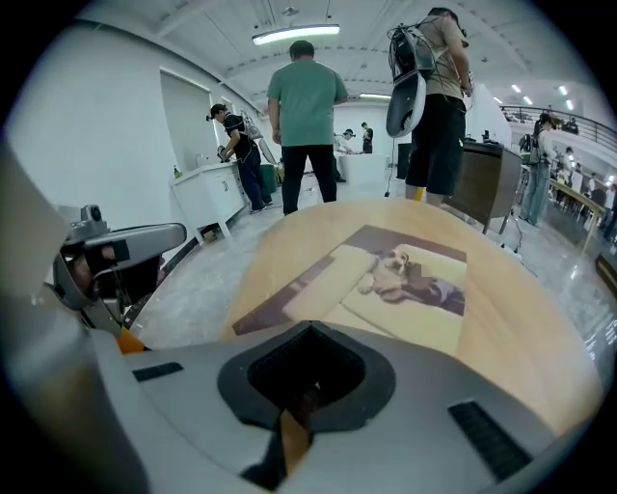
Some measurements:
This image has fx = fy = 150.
Taking depth into account, pixel (192, 317) and pixel (262, 123) are 20.4 ft apart.
The segment joining pixel (180, 260) and pixel (339, 192) has a length of 8.0 ft.
Depth-wise, of pixel (180, 260) and pixel (262, 123), the nearer is pixel (180, 260).
